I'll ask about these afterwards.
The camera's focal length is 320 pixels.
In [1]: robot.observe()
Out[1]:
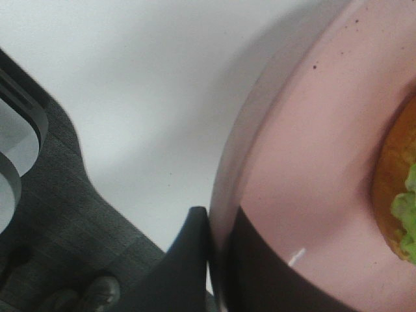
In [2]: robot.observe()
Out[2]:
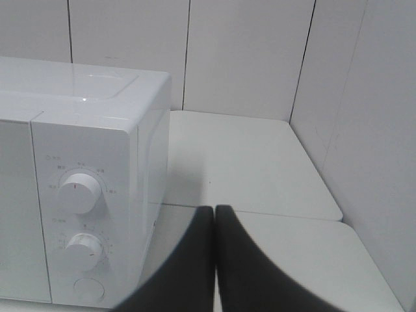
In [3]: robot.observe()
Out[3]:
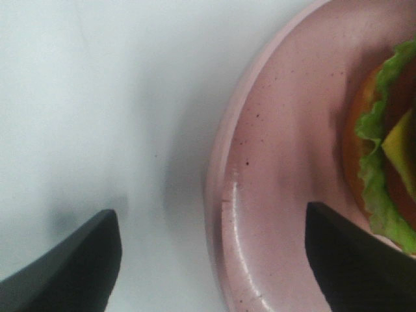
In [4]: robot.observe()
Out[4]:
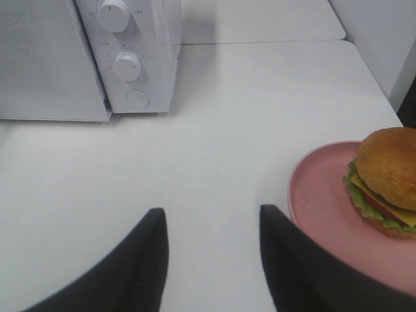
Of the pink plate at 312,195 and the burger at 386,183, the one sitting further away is the pink plate.
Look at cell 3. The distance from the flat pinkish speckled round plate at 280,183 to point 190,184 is 46 millimetres.
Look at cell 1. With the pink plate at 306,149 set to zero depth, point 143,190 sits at 92 millimetres.
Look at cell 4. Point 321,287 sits 68 millimetres from the camera.
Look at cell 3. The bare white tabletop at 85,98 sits 132 millimetres from the camera.
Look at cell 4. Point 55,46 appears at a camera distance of 440 millimetres.
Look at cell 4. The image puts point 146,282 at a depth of 85 millimetres.
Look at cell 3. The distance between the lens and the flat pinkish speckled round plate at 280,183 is 164 millimetres.
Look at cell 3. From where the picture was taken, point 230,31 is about 154 millimetres away.
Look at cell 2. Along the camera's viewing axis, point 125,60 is 880 millimetres out.
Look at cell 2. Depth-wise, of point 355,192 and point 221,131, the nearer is point 355,192.
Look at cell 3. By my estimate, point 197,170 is 151 millimetres from the camera.
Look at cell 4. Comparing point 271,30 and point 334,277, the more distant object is point 271,30.
